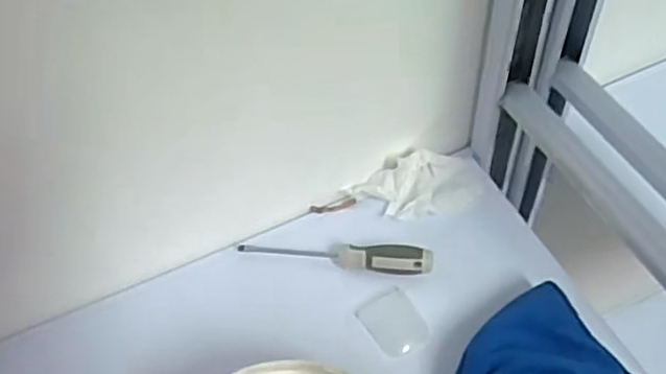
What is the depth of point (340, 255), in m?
0.641
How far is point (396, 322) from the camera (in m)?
0.621
